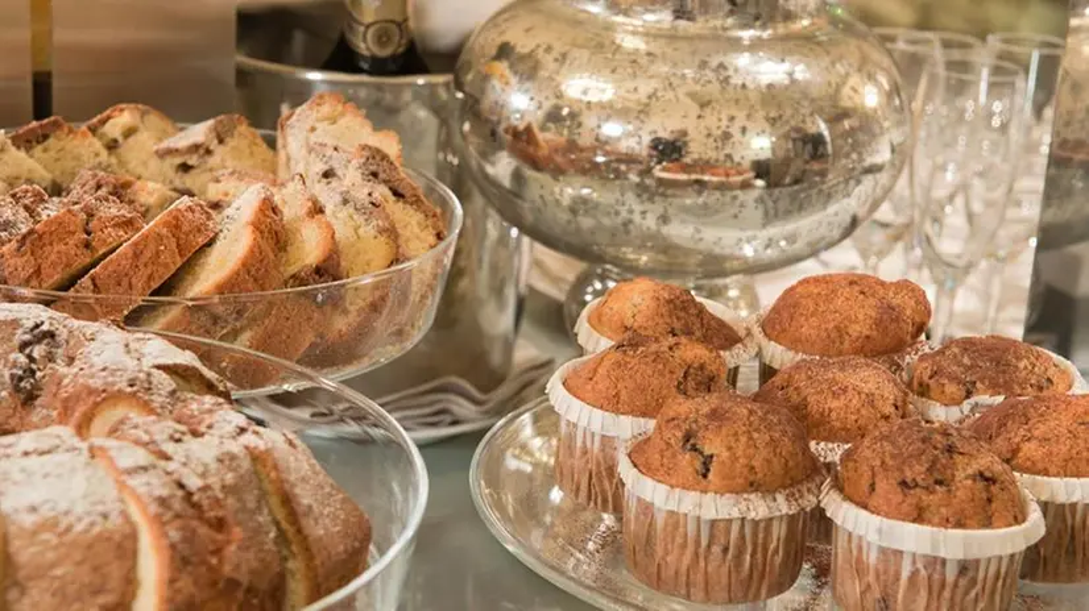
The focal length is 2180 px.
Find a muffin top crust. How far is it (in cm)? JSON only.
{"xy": [931, 478], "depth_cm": 74.6}
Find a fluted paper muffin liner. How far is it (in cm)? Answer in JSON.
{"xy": [715, 537], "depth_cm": 77.3}
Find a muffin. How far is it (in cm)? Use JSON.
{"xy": [719, 499], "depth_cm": 76.9}
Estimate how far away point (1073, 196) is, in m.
0.97
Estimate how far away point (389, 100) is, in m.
1.04
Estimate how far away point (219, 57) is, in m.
1.02
